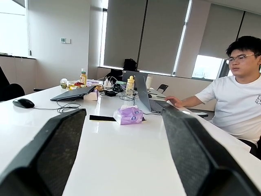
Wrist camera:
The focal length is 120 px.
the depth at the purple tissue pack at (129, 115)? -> about 578 mm
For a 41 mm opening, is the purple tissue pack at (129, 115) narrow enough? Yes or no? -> no
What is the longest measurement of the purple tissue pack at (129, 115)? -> about 147 mm
